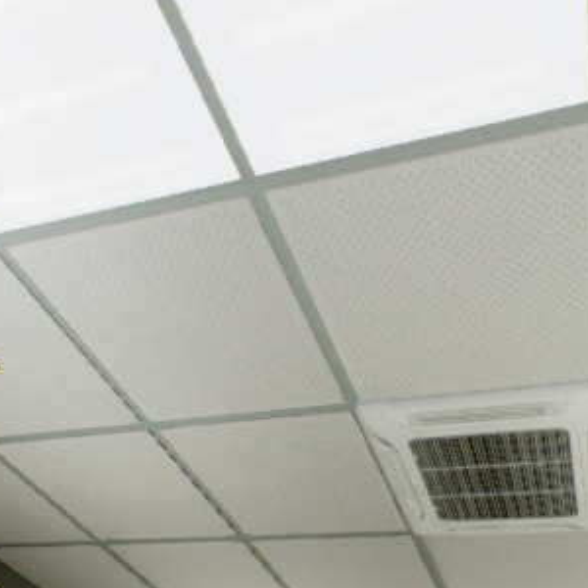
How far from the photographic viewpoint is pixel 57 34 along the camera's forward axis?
1.86 m

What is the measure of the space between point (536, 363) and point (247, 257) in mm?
1070

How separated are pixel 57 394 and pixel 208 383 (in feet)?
2.47

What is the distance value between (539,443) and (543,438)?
1.5 inches

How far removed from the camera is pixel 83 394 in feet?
9.43

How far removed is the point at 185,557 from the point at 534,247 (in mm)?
2937

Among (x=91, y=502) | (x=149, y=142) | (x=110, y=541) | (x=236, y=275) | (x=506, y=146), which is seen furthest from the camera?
(x=110, y=541)

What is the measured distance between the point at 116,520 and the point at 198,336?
1.75 metres

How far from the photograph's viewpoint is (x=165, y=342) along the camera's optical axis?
2.53 meters

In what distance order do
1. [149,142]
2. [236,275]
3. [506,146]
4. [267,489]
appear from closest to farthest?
[506,146]
[149,142]
[236,275]
[267,489]

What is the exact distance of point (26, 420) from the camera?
10.2 feet

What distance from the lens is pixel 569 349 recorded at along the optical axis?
6.80ft

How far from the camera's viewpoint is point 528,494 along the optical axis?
254 cm

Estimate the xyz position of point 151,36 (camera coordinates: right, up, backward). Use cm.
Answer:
(-34, 63, -180)

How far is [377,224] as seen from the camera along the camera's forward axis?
196 centimetres

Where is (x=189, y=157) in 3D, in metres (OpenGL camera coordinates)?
(-0.29, 0.37, -1.99)

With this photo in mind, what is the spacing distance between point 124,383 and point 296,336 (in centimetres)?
86

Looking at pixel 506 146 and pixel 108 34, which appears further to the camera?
pixel 108 34

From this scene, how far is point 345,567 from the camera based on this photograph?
3.43m

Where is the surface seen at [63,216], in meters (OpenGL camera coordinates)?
(-0.73, 0.22, -2.25)

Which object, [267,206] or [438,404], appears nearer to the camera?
[267,206]

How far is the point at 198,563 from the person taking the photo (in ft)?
12.4

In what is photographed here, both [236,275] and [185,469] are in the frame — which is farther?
[185,469]
